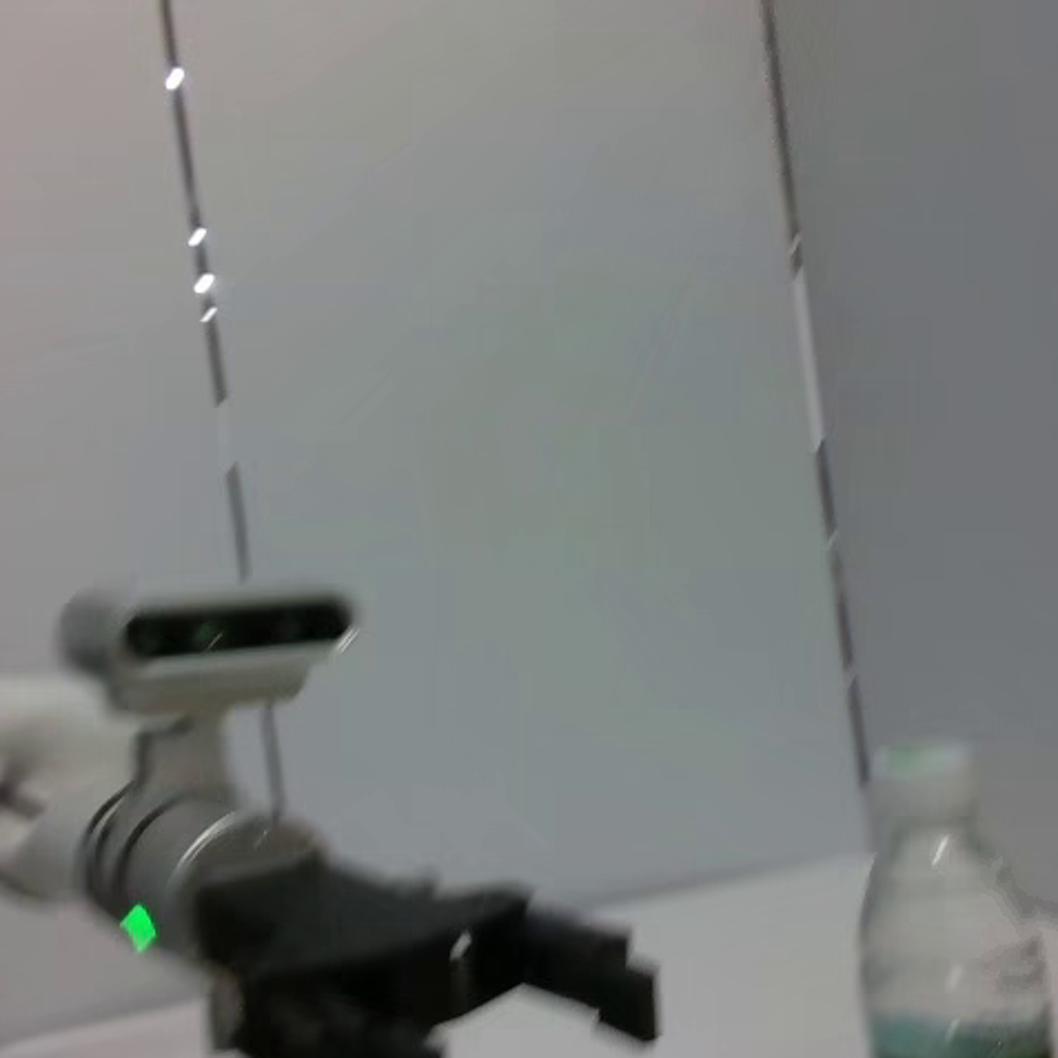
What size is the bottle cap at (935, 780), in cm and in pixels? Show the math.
Physical span ≈ 3.3 cm
Edges: (872, 780), (977, 780)
Span in pixels = 977 − 872 = 105 px
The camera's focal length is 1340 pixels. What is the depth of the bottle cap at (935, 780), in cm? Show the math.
Depth = focal length × physical span / span in pixels = 1340 × 3.3 / 105 = 42.1 cm
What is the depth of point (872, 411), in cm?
88.6
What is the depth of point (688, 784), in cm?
93.1
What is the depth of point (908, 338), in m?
0.840
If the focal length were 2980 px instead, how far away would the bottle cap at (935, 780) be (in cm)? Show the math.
Depth = focal length × physical span / span in pixels = 2980 × 3.3 / 105 = 93.7 cm
